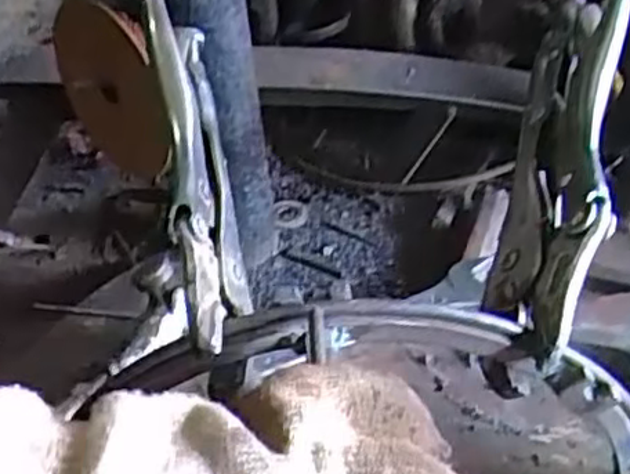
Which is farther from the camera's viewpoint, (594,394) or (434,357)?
(434,357)

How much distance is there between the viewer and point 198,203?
0.346m

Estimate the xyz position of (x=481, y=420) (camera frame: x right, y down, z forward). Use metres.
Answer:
(0.080, 0.088, 0.433)

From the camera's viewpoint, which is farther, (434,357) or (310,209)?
(310,209)

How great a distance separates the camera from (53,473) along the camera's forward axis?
8.54 inches

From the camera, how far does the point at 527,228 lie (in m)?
0.379

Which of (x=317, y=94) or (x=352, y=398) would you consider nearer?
(x=352, y=398)

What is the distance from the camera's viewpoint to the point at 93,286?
570 mm

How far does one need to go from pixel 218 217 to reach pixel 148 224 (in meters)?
0.251

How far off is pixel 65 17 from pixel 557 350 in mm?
320

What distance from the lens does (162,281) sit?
47.0 cm

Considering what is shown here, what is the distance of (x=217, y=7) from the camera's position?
45.4cm

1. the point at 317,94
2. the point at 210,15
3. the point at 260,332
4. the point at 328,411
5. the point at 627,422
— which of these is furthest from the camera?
the point at 317,94

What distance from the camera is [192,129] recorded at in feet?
1.192

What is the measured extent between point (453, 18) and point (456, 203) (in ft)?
0.607

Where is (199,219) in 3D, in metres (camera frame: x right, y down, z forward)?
(-0.044, -0.007, 0.339)

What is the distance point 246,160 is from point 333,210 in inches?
4.06

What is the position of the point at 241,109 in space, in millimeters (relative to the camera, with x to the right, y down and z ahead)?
(-42, -72, 501)

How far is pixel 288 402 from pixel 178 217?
11.0cm

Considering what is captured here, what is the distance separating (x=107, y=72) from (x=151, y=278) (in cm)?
12.3

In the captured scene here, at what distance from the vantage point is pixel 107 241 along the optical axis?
59.3cm

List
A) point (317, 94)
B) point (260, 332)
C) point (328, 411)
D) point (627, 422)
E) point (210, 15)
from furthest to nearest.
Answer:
point (317, 94) > point (210, 15) > point (627, 422) > point (260, 332) > point (328, 411)

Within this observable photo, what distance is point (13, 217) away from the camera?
0.638m
